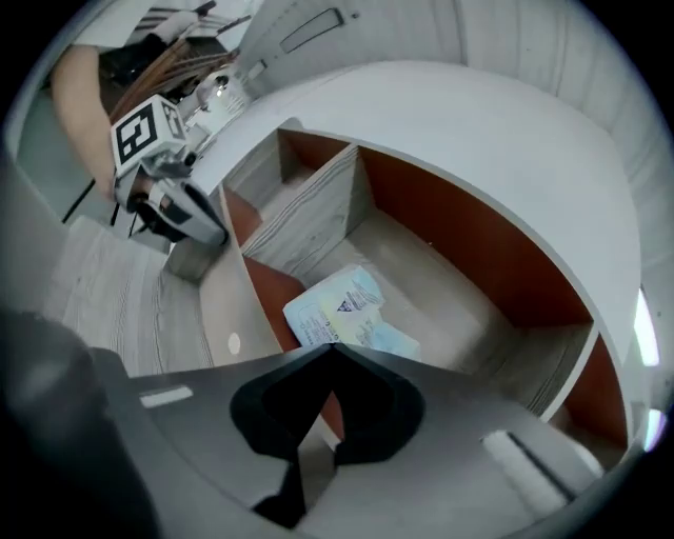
What's the camera depth reading for the spot at pixel (390, 258)? Report lengths in cm. Leave out the unit. Answer: 24.5
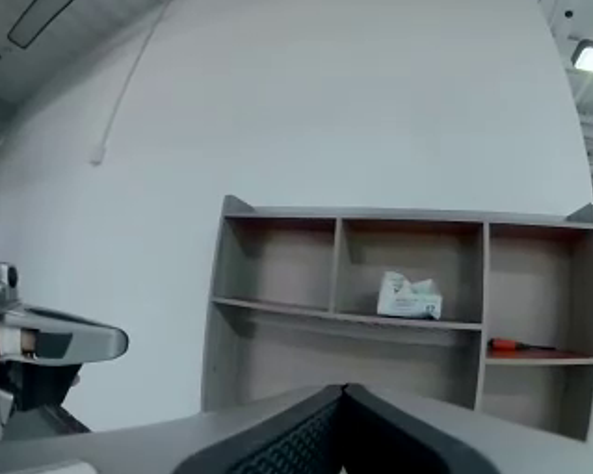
What's the camera depth reading for the spot at pixel (303, 4)? Report lengths in cm. Leave out the unit. Answer: 101.2
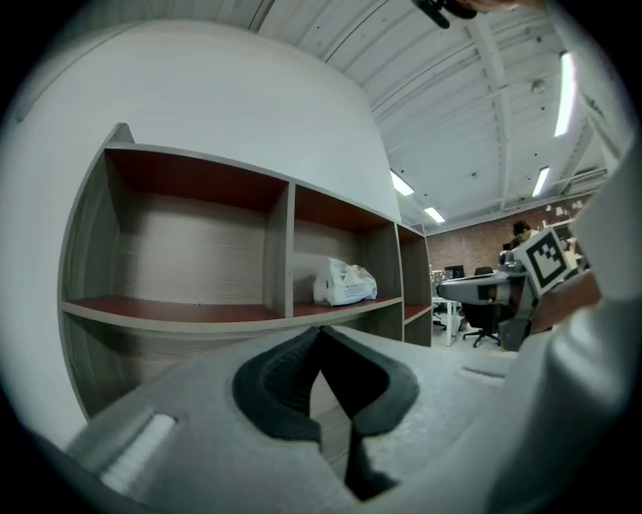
What's the camera depth reading for the spot at pixel (416, 279)? Report lengths in cm. Leave out the unit. Answer: 54.7
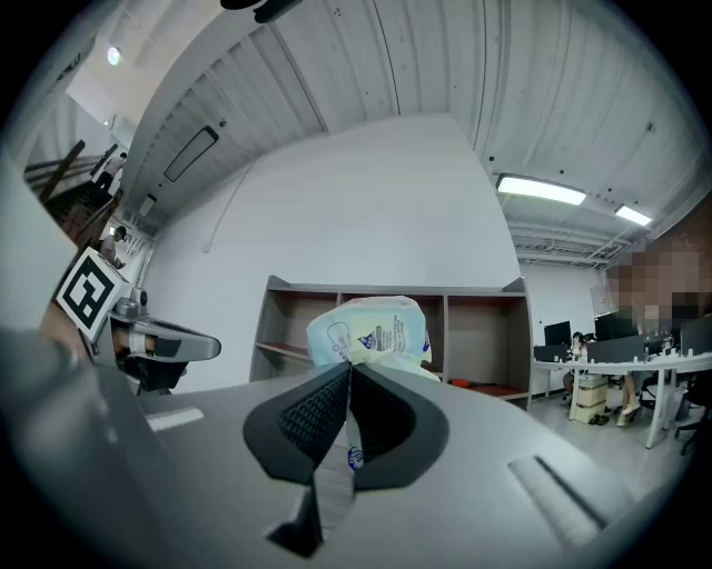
What's the camera depth reading for the spot at pixel (278, 295)? Report lengths in cm. Leave out the unit. Answer: 64.3
